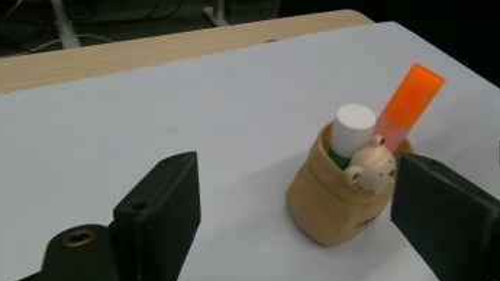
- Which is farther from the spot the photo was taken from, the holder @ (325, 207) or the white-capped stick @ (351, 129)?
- The more distant is the holder.
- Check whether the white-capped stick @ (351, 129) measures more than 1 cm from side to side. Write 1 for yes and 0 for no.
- 1
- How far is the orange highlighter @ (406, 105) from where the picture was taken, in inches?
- Close to 8.6 in.
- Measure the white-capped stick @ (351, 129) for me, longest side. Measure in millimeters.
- I make the white-capped stick @ (351, 129) about 41 mm.
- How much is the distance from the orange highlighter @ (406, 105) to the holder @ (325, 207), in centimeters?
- Estimated: 9.2 cm.
